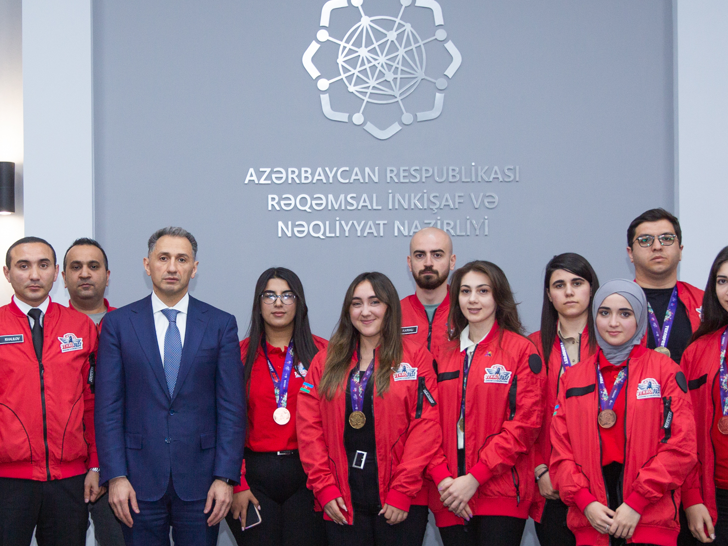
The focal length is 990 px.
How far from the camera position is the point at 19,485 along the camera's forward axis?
132 inches

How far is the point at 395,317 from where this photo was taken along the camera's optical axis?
11.7 ft

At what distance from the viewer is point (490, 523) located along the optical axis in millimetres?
3328

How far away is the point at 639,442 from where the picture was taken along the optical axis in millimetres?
3057

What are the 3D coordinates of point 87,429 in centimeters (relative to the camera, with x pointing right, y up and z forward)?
(-102, -58, 353)

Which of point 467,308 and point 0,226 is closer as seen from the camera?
point 467,308

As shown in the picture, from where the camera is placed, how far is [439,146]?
16.0 feet

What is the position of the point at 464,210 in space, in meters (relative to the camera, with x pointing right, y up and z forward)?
(0.47, 0.29, 4.84)

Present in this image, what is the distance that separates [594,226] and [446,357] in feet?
5.38

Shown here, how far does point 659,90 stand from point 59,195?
2894mm

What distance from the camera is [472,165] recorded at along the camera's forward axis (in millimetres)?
4878

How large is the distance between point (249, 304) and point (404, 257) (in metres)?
0.77

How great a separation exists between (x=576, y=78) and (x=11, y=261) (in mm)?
2842

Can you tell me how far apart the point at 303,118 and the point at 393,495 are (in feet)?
7.00

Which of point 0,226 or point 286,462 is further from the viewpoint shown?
point 0,226

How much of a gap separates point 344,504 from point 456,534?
1.32 ft

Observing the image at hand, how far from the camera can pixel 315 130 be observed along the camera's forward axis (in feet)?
15.9

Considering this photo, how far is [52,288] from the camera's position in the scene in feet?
12.5

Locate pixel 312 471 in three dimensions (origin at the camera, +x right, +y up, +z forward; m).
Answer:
(-0.18, -0.70, 3.44)

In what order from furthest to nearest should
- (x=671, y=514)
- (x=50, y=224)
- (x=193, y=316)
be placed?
1. (x=50, y=224)
2. (x=193, y=316)
3. (x=671, y=514)

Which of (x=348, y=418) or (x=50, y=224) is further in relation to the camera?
(x=50, y=224)

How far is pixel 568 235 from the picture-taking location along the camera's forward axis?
487cm

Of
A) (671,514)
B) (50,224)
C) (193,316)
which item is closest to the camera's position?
(671,514)
